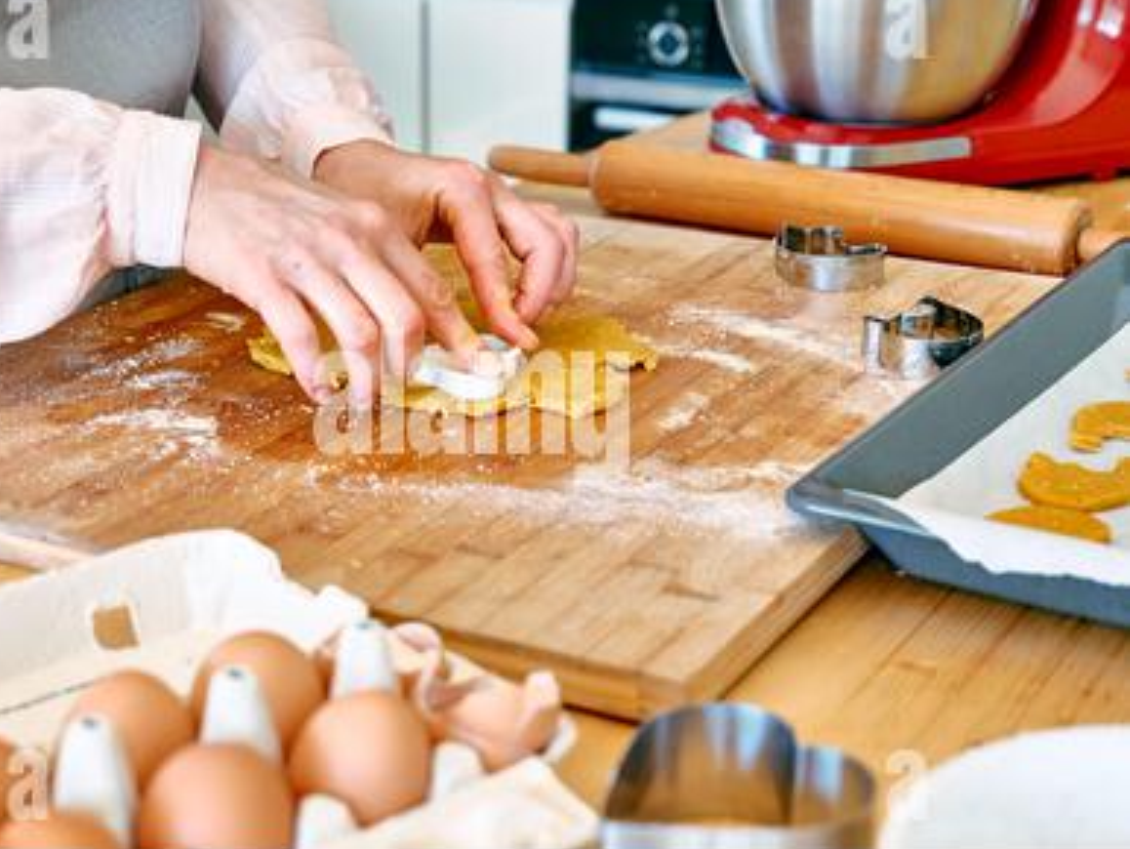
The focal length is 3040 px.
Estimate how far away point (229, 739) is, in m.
0.921
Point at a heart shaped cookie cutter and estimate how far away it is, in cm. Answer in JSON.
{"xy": [736, 788], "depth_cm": 94.4}
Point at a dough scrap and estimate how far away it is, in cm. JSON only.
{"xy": [543, 384], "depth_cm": 134.1}
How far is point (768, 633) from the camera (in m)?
1.124
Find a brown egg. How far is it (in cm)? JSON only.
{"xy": [218, 803], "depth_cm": 89.4}
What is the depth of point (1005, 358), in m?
1.349
